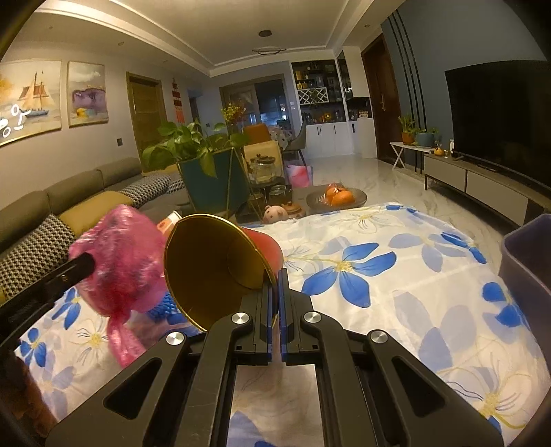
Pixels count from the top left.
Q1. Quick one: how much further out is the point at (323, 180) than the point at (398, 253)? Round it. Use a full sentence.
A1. Measured from the camera, the point at (323, 180) sits behind the point at (398, 253) by 268 cm.

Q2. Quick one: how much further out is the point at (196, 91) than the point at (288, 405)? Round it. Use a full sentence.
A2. Measured from the camera, the point at (196, 91) sits behind the point at (288, 405) by 390 cm.

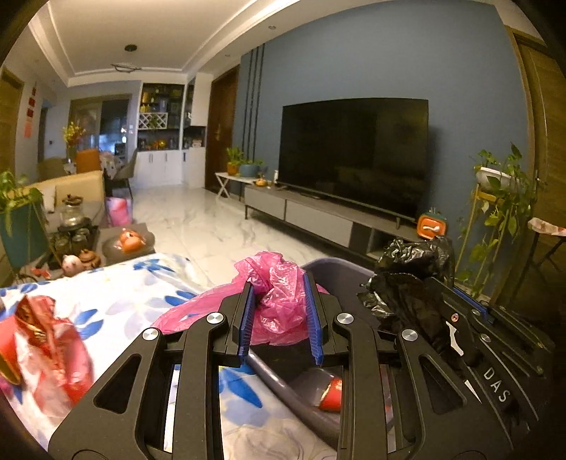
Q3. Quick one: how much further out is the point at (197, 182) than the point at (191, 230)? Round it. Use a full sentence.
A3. Measured from the camera, the point at (197, 182) sits behind the point at (191, 230) by 220 cm.

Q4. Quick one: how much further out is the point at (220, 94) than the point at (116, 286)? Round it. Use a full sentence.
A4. Measured from the camera, the point at (220, 94) sits behind the point at (116, 286) by 322 cm.

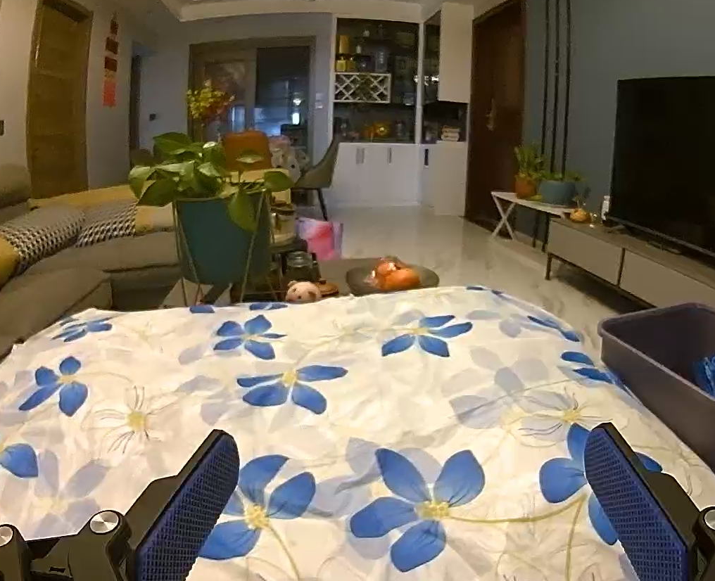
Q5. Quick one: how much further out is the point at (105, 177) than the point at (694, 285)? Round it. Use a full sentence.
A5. Measured from the camera, the point at (105, 177) sits behind the point at (694, 285) by 209 cm.

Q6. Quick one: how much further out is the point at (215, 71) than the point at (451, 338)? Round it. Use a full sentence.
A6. Measured from the camera, the point at (215, 71) sits behind the point at (451, 338) by 414 cm.

